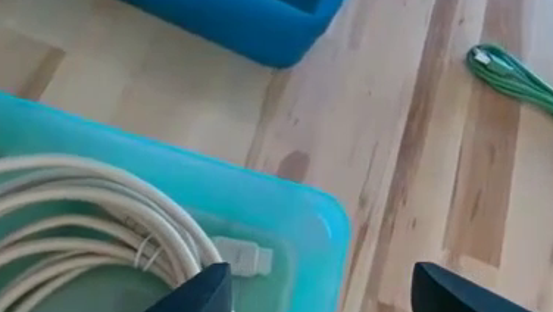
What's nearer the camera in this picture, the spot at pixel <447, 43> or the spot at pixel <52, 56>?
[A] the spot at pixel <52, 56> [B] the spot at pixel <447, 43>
[A] the spot at pixel <52, 56>
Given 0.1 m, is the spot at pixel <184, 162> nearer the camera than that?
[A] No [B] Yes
[A] No
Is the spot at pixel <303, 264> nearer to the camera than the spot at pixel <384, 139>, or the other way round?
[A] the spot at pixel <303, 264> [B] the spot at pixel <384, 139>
[A] the spot at pixel <303, 264>
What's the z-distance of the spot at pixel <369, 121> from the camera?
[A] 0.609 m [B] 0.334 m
[B] 0.334 m
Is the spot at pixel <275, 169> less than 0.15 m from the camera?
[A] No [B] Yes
[A] No
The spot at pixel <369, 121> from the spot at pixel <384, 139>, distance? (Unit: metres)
0.016 m
